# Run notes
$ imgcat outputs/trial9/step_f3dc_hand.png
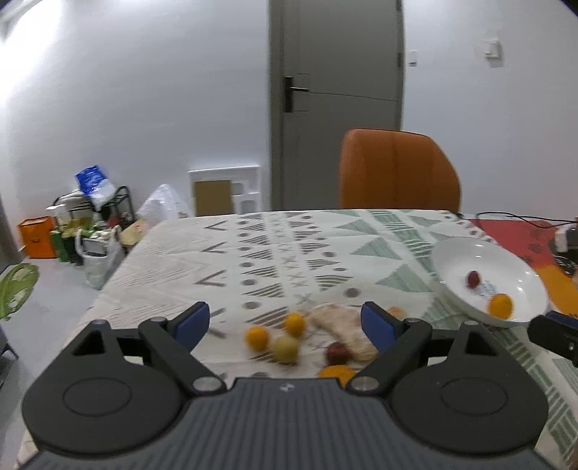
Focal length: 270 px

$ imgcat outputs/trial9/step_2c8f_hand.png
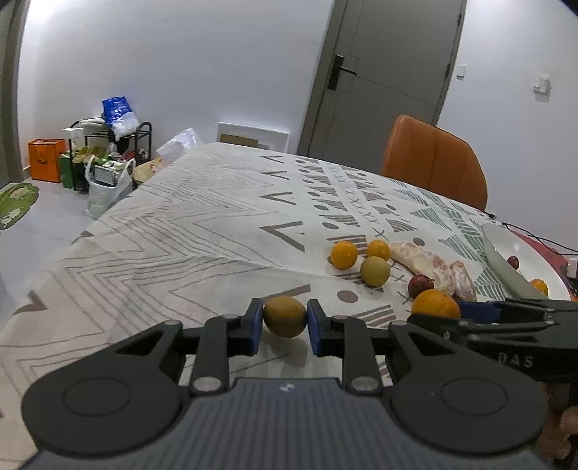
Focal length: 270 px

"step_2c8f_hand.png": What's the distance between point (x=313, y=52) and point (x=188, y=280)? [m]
1.65 metres
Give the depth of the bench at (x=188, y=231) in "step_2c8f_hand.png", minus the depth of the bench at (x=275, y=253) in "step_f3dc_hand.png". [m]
-0.18 metres
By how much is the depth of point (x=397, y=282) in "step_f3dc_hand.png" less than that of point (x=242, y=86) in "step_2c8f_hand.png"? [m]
1.10 metres
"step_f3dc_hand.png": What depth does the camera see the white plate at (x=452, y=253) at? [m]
0.37 metres
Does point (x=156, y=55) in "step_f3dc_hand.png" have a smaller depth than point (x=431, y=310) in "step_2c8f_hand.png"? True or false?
false
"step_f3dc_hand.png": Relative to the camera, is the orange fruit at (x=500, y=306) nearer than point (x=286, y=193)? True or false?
true
